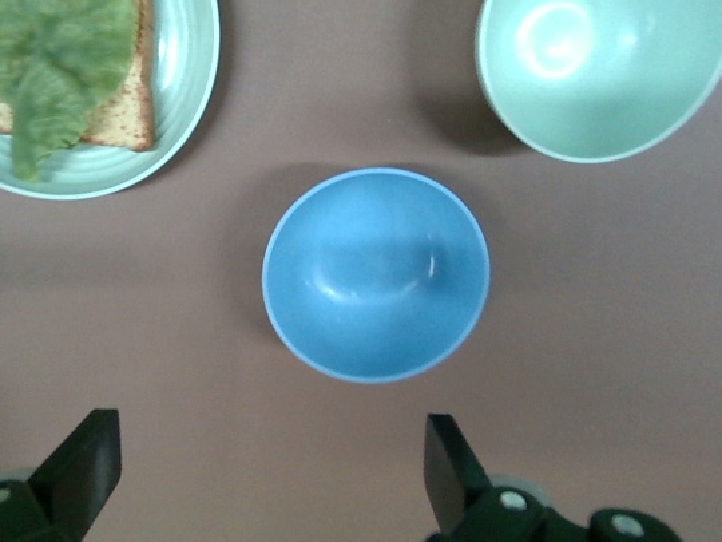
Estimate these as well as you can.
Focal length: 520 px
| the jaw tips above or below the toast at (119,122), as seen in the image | Below. |
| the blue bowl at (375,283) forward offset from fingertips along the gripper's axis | 20 centimetres. |
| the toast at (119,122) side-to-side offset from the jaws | Left: 10 centimetres. |
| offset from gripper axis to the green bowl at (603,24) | Right: 19 centimetres, up: 18 centimetres. |
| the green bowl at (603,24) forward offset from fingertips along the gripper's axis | 16 centimetres. |
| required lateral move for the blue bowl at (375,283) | Right. |
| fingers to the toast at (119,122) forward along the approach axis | 15 centimetres. |
